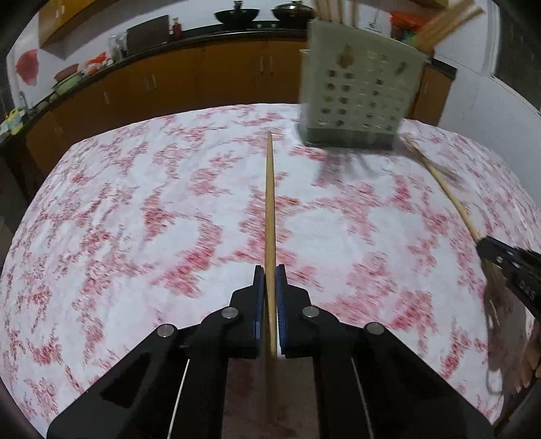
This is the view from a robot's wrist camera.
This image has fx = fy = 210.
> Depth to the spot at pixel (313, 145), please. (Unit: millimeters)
230 mm
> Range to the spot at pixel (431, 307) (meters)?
0.11 m
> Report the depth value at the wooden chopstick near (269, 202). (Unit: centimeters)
17 cm
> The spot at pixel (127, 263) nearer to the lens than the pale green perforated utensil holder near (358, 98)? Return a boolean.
True
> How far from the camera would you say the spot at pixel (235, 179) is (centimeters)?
19 cm
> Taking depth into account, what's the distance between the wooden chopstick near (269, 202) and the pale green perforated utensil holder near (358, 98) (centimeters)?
15 cm
